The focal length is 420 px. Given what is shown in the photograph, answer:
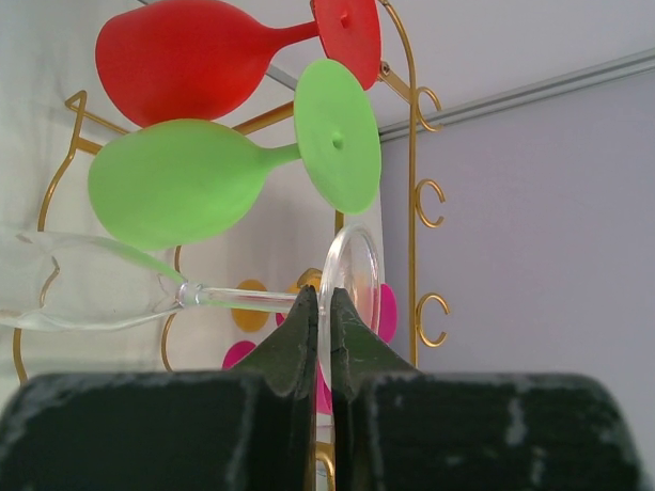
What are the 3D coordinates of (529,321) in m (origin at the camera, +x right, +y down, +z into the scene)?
(0.395, 0.150, 0.806)

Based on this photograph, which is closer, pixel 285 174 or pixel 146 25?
pixel 146 25

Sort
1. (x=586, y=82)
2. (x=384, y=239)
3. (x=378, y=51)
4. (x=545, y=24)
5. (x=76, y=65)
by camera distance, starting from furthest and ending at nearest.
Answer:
1. (x=384, y=239)
2. (x=586, y=82)
3. (x=545, y=24)
4. (x=76, y=65)
5. (x=378, y=51)

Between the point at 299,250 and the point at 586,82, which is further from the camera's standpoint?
the point at 586,82

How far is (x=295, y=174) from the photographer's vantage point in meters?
0.720

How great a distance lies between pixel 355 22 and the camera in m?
0.227

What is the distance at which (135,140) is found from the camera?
25.2 cm

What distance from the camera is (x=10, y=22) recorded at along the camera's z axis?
38.9cm

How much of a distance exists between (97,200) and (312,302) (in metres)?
0.195

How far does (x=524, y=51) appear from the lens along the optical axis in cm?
70.0

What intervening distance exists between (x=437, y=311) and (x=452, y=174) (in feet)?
0.998

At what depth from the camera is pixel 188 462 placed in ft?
0.099

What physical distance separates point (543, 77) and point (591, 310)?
44.9 cm

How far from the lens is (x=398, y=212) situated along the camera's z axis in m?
0.986

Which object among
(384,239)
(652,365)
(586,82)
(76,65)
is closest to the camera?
(76,65)

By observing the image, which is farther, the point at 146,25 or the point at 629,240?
the point at 629,240

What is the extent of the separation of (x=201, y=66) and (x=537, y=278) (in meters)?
0.757

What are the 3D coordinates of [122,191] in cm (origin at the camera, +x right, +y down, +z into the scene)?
(-12.1, -3.2, 24.5)

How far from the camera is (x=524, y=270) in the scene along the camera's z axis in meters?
0.819

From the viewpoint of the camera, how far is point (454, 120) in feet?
2.995

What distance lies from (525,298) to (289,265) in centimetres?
47.8

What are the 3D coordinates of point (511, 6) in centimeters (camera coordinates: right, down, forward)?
(26.3, -34.2, 58.7)

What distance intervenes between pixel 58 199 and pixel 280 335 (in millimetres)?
405
